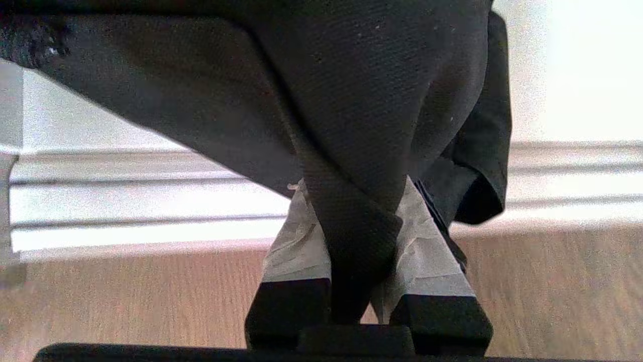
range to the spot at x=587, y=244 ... 46.7 cm
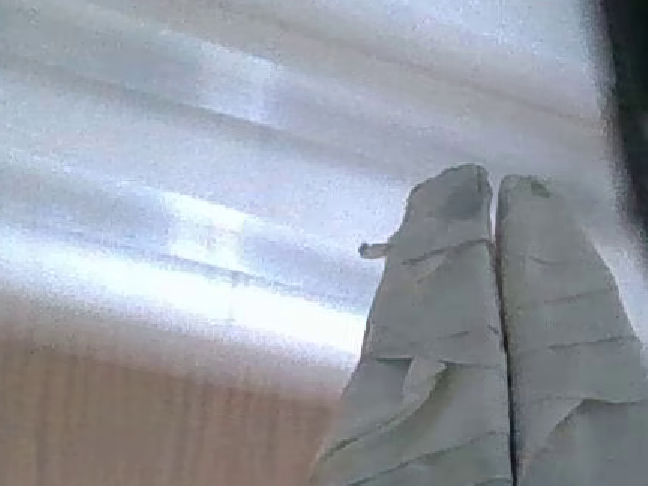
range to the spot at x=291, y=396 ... 33.5 cm
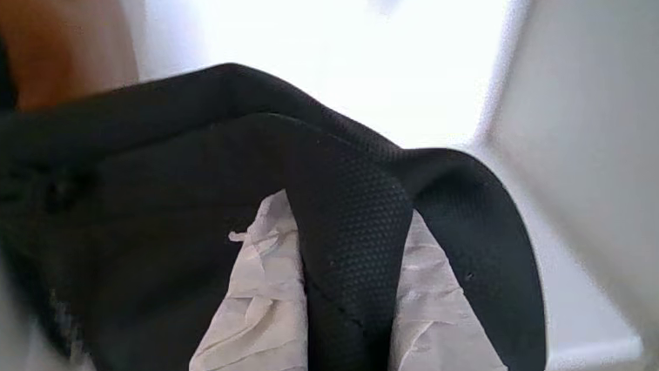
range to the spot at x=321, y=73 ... 92.9 cm
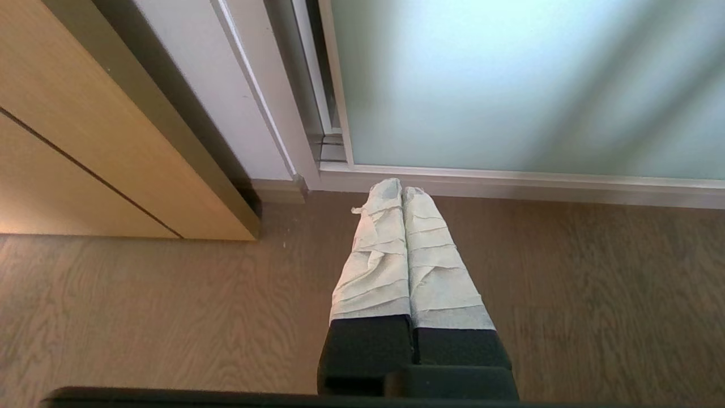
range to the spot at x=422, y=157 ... 67.3 cm
